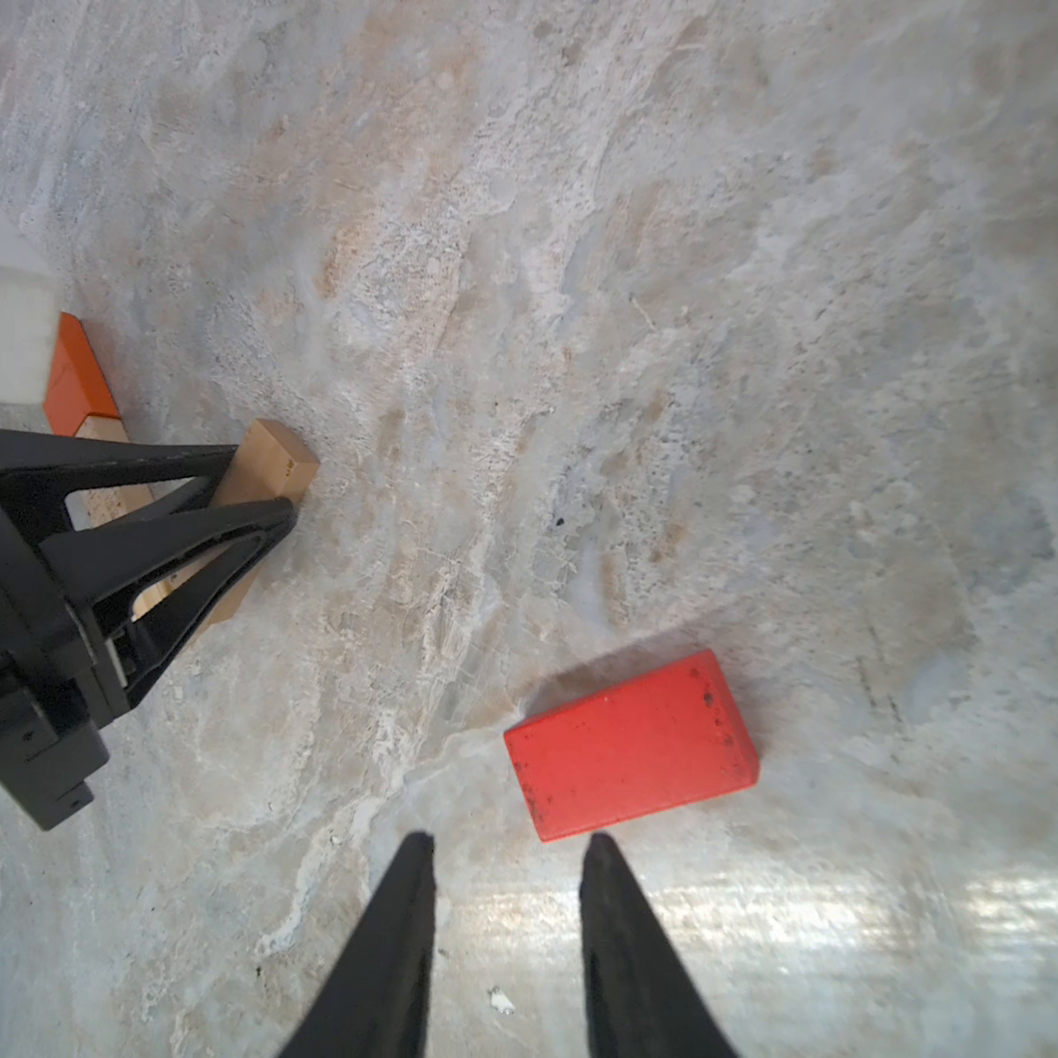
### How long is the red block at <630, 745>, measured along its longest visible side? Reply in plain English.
I'd say 6.3 cm.

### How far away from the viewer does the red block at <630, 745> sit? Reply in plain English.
Maybe 15.2 cm.

